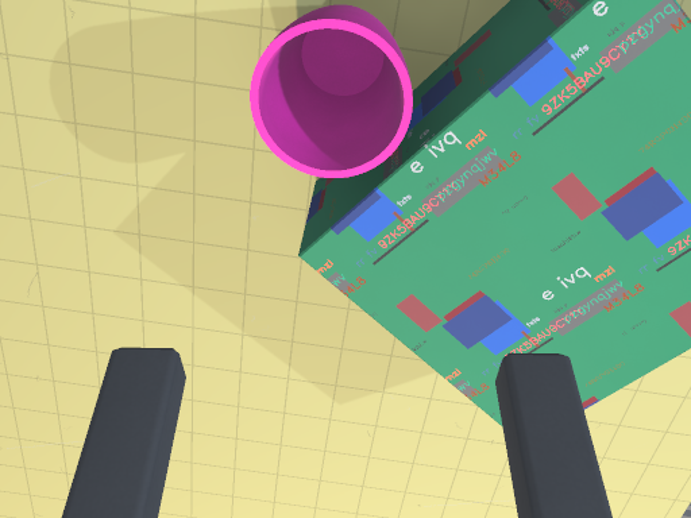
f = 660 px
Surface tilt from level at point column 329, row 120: 81°
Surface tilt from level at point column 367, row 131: 84°
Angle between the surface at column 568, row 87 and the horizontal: 0°
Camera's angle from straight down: 32°
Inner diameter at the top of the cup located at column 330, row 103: 5 cm
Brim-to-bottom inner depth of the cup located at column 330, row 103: 7 cm
